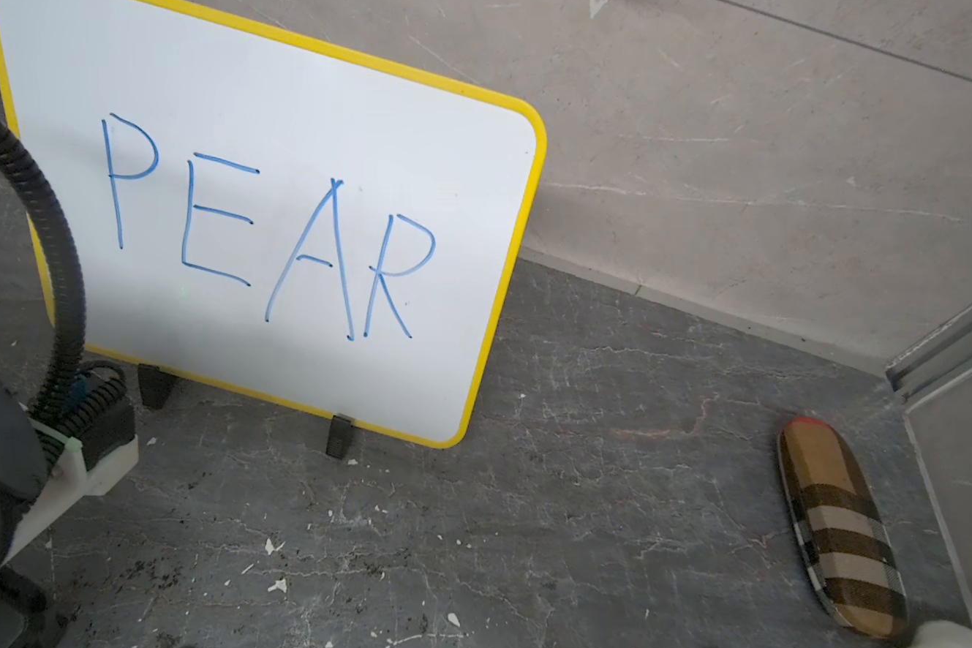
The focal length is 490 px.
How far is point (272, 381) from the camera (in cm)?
34.4
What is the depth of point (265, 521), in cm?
32.5
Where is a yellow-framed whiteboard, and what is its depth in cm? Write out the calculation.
Position in the image: (268, 216)
Edge pixels: (165, 400), (274, 28)
Apparent size = sqrt((274 - 165)^2 + (400 - 28)^2) = 388 px
Actual size ≈ 24.4 cm
Distance from the camera = focal length * actual size / apparent size = 490 * 24.4 / 388 = 30.8 cm
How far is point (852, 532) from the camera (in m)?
0.358
